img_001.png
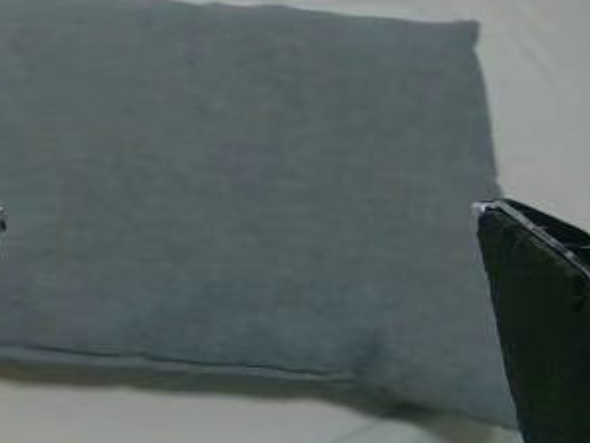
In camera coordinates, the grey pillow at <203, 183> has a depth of 16.7 in.
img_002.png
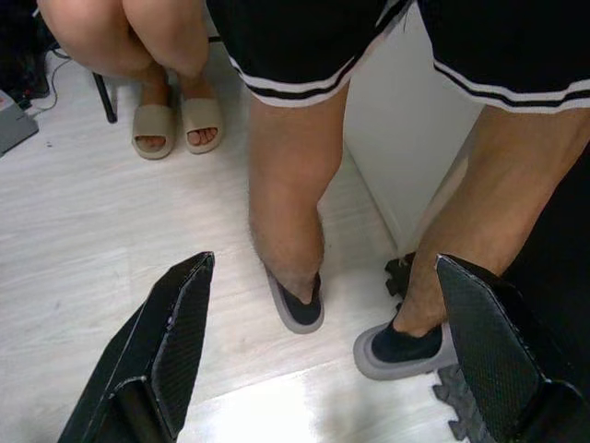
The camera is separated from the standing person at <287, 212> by 16.6 in.
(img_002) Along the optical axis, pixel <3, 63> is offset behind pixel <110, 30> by 12.1 in.
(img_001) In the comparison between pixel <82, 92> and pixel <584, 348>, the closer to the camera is pixel <584, 348>.
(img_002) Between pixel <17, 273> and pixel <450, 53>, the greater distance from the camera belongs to pixel <17, 273>.
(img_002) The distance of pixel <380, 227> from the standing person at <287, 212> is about 19.8 in.
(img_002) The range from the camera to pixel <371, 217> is 35.2 in.
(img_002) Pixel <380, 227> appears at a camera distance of 34.6 in.
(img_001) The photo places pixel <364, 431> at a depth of 19.5 in.
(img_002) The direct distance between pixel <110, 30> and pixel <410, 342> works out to 28.9 in.
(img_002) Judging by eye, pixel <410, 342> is 24.2 in from the camera.
